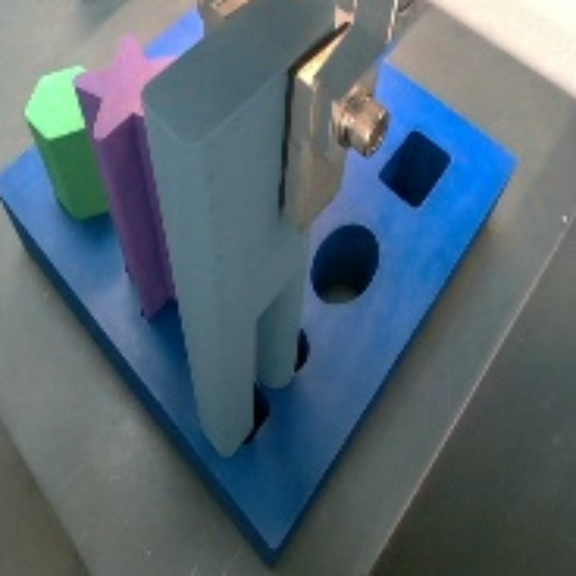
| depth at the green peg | 232mm. |
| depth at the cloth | Not in view. |
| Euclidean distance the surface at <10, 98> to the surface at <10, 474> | 240mm. |
